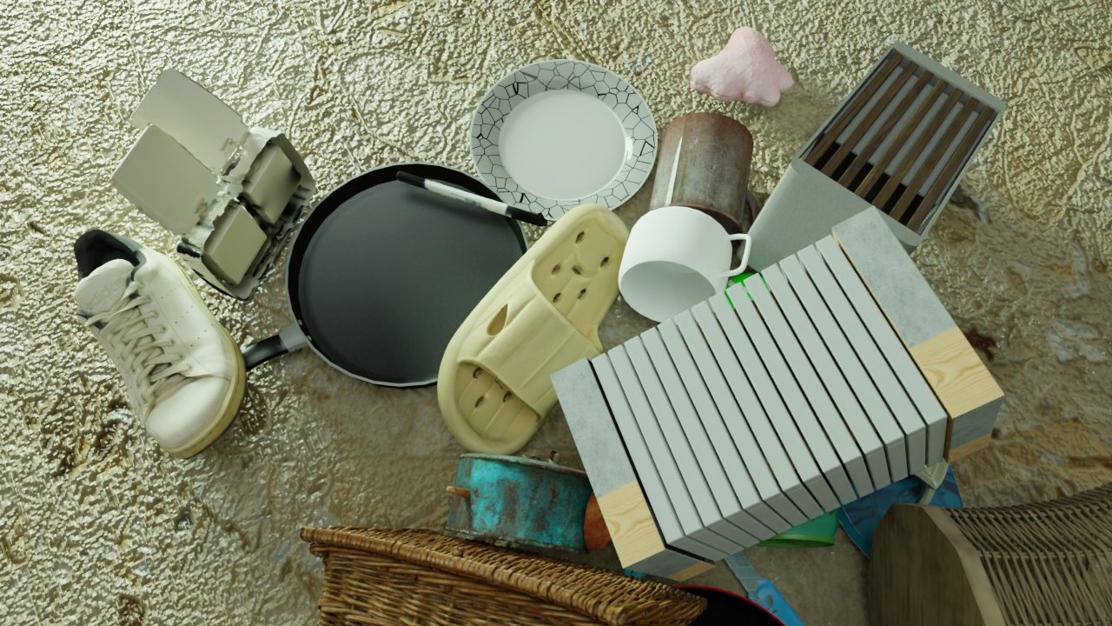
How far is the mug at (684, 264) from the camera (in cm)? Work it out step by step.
Opposite edges: (620, 265), (747, 265)
Actual size across the view ≈ 11.2 cm
Size in the image = 747 - 620 = 127 px
Focal length ≈ 800 px
Depth = focal length · actual size / size in the image = 800 · 11.2 / 127 = 70.6 cm
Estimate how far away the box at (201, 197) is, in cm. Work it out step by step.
Opposite edges: (131, 113), (298, 216)
Actual size across the view ≈ 17.3 cm
Size in the image = √((298 - 131)² + (216 - 113)²) = 196 px
Depth = focal length · actual size / size in the image = 800 · 17.3 / 196 = 70.6 cm
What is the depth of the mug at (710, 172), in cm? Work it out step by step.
Opposite edges: (730, 117), (730, 233)
Actual size across the view ≈ 11.1 cm
Size in the image = 233 - 117 = 116 px
Depth = focal length · actual size / size in the image = 800 · 11.1 / 116 = 76.6 cm
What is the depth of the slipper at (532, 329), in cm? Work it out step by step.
Opposite edges: (622, 223), (452, 436)
Actual size across the view ≈ 23.7 cm
Size in the image = √((622 - 452)² + (436 - 223)²) = 273 px
Depth = focal length · actual size / size in the image = 800 · 23.7 / 273 = 69.5 cm
